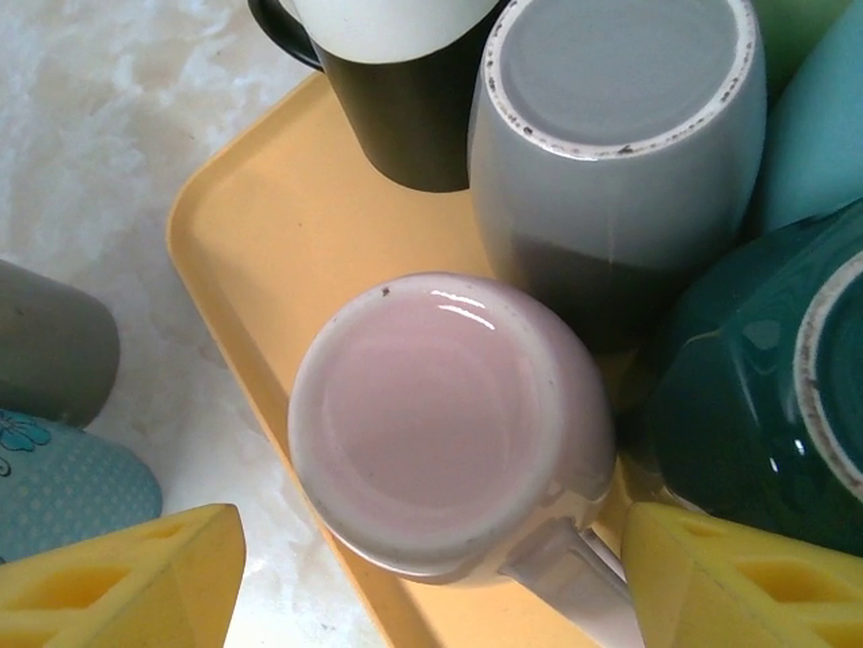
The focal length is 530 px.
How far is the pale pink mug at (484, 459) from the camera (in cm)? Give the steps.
Actual size ≈ 5.4 cm
Edges: (444, 584), (536, 303)
Size in pixels = √((536 - 444)² + (584 - 303)²) = 296 px
Distance from the camera = focal length × actual size / size in pixels = 530 × 5.4 / 296 = 9.7 cm
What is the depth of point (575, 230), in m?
0.119
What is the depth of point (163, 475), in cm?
22.8
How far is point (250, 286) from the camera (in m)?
0.237
